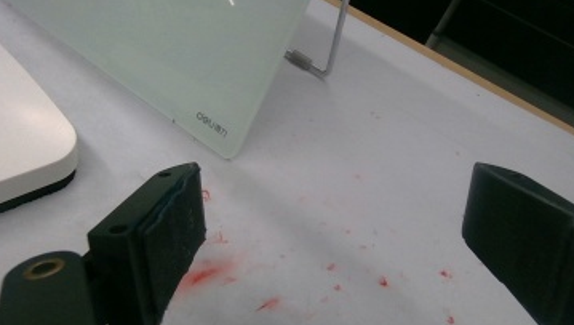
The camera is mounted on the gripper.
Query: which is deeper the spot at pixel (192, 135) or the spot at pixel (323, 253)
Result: spot at pixel (192, 135)
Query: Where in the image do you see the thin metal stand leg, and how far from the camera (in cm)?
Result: (339, 31), 26.0 cm
